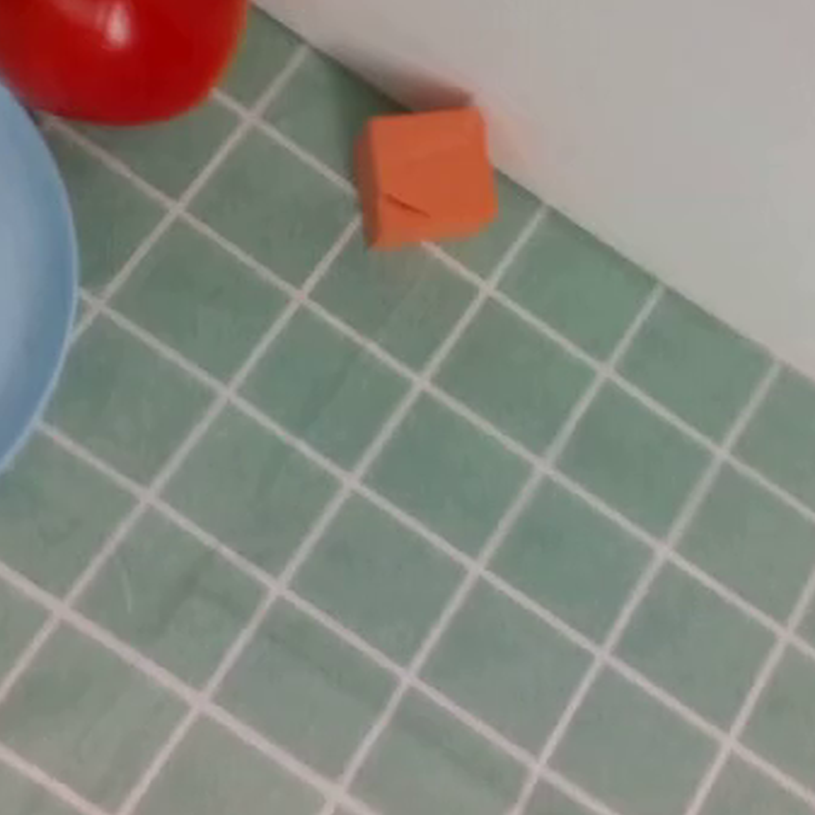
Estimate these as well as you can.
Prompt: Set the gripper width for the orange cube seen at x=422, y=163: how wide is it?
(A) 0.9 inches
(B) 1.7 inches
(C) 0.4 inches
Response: (B) 1.7 inches

